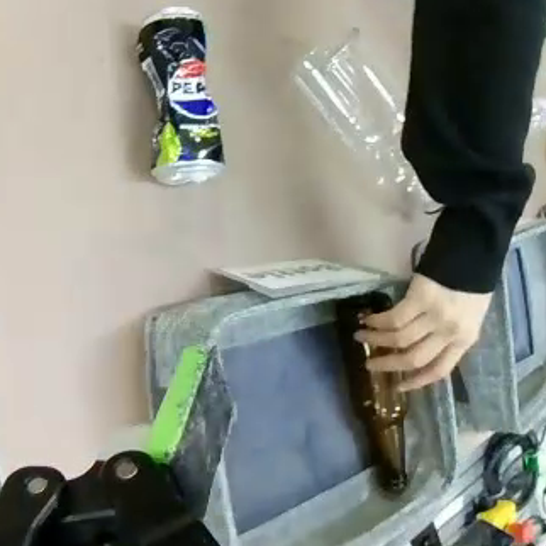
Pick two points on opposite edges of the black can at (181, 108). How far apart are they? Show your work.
Physical span ≈ 13.9 cm
Endpoints: (169, 7), (190, 184)
Span in the image = √((190 - 169)² + (184 - 7)²) = 178 px
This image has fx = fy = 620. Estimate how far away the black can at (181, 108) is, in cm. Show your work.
Distance = focal length × physical span / span in the image = 620 × 13.9 / 178 = 48.4 cm
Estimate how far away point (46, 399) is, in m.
0.381
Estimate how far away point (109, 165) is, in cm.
45.3
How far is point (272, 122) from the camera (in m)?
0.576
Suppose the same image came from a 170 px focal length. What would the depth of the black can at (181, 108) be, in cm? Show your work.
Distance = focal length × physical span / span in the image = 170 × 13.9 / 178 = 13.3 cm
